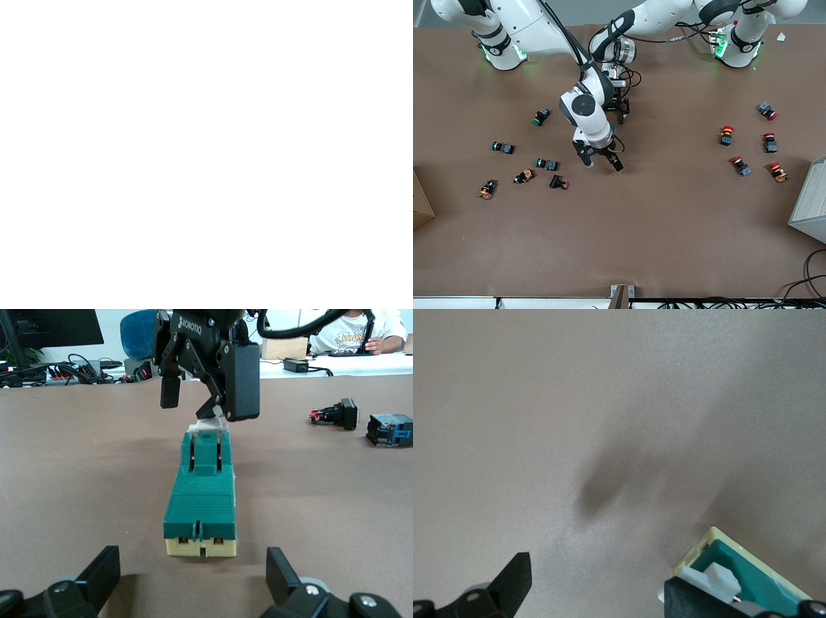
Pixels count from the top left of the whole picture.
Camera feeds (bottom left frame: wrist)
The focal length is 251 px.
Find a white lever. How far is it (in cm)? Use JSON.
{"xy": [207, 425], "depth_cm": 23.7}
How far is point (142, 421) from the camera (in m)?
0.407
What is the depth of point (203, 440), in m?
0.205
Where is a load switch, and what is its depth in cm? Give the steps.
Position in the image: (199, 502)
Edge pixels: (173, 488), (234, 487)
Size in the image = √((234 − 173)² + (488 − 487)²) = 61 px
Real size ≈ 4.3 cm
Distance = focal length × real size ÷ size in the image = 251 × 4.3 ÷ 61 = 17.7 cm
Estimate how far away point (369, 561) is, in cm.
15.4
